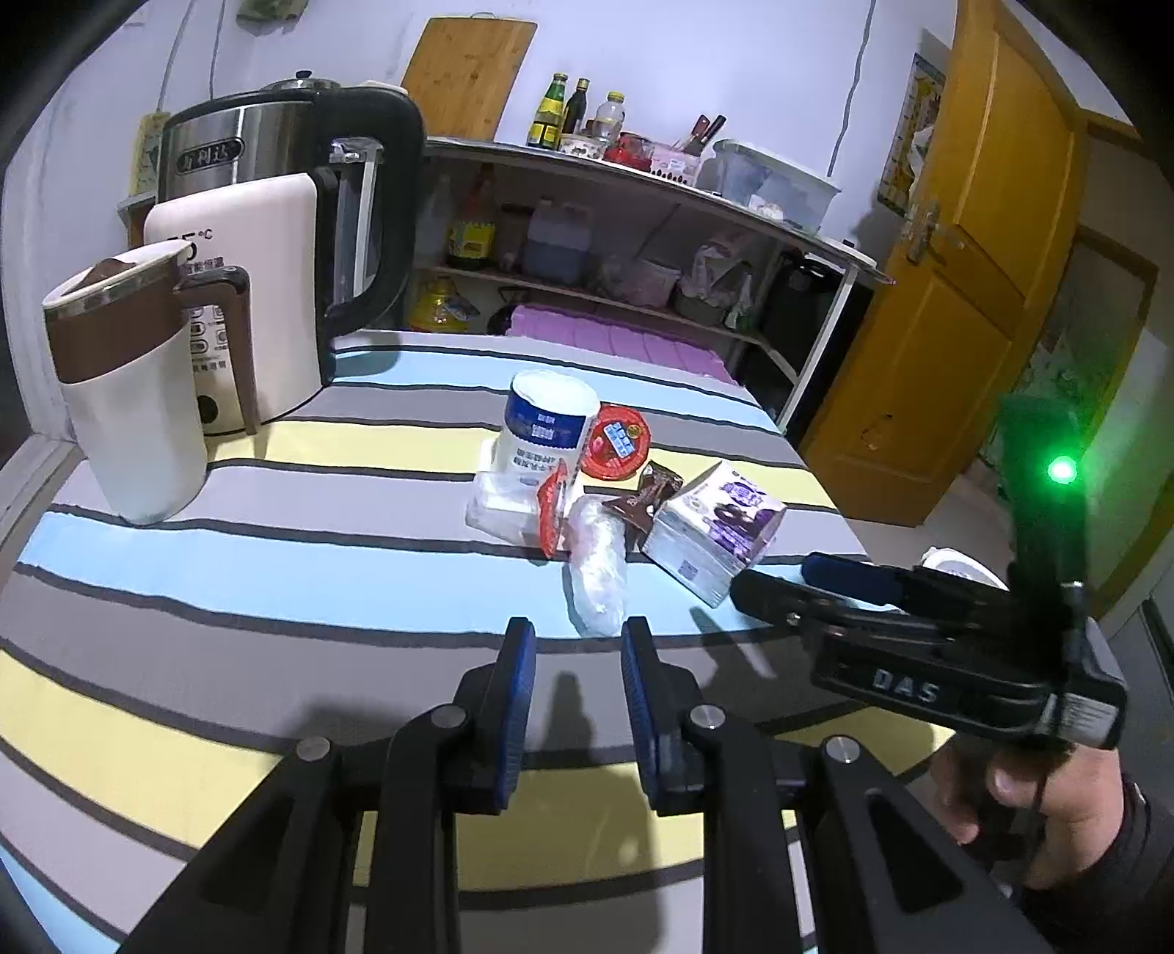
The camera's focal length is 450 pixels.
Q: Find a white canister and give the pixel.
A: (547, 430)
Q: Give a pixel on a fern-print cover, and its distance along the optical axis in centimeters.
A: not in the image
Q: Find a purple juice carton. Give the pixel, then the depth in centimeters.
A: (715, 525), 21 centimetres
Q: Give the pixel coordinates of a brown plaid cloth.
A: not in the image
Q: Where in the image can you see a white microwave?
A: white microwave not found
